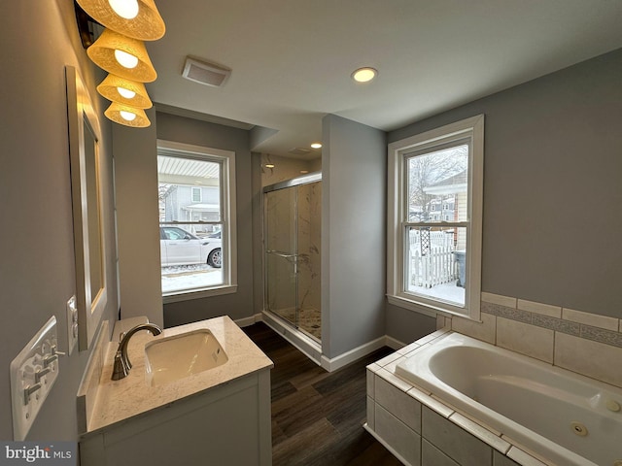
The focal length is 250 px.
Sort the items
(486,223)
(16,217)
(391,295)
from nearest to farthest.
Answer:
(16,217) → (486,223) → (391,295)

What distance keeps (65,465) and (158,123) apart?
2968 mm

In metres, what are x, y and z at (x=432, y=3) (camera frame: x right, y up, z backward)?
(0.56, 1.06, -1.14)

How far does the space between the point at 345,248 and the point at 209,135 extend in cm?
215

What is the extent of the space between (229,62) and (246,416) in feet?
6.47

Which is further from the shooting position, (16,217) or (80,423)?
(80,423)

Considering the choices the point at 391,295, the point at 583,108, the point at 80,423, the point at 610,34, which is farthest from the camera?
the point at 391,295

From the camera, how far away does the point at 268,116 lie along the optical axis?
235 cm

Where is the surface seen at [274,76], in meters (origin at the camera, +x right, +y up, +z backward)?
(-0.25, 1.08, -1.69)

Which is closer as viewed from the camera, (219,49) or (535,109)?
(219,49)

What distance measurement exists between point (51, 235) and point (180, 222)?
250 cm

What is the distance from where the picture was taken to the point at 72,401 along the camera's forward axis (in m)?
0.72

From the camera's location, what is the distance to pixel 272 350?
2748mm

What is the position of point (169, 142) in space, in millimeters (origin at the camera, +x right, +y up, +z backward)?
(-1576, 1013, -2738)

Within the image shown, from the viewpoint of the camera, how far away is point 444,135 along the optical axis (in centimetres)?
223

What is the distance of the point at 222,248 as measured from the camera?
10.6ft

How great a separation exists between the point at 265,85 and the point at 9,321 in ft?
6.19

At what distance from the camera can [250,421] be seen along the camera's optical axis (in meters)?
1.14

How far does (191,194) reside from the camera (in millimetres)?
2988

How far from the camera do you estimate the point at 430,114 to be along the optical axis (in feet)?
7.46

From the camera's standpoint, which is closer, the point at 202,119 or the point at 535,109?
the point at 535,109

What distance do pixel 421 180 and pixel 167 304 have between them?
3.08 meters

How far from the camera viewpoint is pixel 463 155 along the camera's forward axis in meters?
2.22
